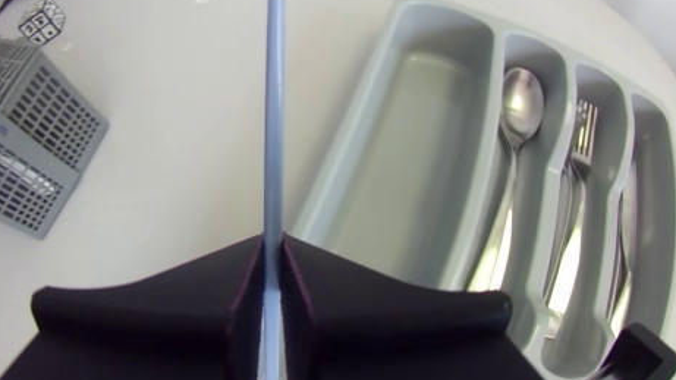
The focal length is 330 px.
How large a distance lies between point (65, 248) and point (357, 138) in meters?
0.27

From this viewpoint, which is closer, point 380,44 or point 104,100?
point 380,44

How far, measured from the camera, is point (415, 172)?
237 millimetres

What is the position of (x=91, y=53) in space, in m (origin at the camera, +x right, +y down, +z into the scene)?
(-0.320, -0.177, 0.324)

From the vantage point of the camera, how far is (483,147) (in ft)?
0.60

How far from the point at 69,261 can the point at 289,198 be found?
0.21m

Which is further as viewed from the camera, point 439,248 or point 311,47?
point 311,47

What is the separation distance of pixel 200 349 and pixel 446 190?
208 millimetres

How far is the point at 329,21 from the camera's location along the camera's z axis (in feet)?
1.01

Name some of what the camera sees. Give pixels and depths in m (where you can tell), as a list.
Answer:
- stick (272, 82)
- tray (409, 172): 0.238 m
- spoon (518, 106): 0.230 m
- fork (577, 141)

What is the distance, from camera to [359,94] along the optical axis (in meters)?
0.20

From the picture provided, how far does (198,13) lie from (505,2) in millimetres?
370

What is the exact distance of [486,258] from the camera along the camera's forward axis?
0.680 feet

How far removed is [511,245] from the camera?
0.21 metres

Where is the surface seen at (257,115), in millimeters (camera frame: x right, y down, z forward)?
(-66, -62, 266)

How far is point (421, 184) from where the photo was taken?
0.766ft

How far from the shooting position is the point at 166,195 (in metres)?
0.24

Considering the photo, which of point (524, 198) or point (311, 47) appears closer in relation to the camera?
point (524, 198)
